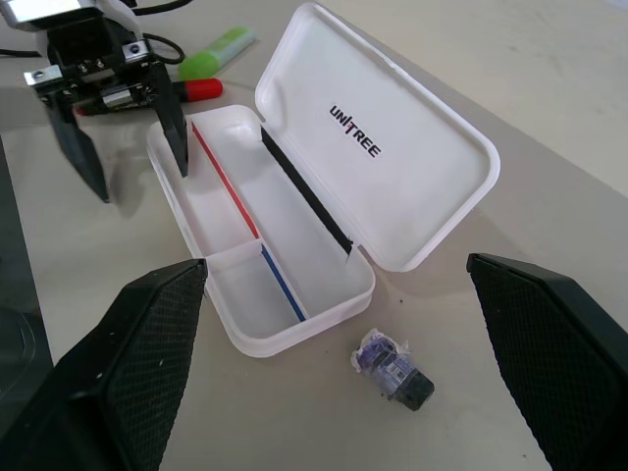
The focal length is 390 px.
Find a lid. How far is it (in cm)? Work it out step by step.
Position in the image: (395, 166)
Edges: (316, 192), (412, 77)
Size in pixels = √((412 − 316)² + (192 − 77)²) = 150 px
Real size ≈ 9.1 cm
Distance = focal length × real size / size in pixels = 390 × 9.1 / 150 = 23.7 cm
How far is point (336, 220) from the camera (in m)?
0.245
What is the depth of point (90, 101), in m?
0.269
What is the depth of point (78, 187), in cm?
27.3
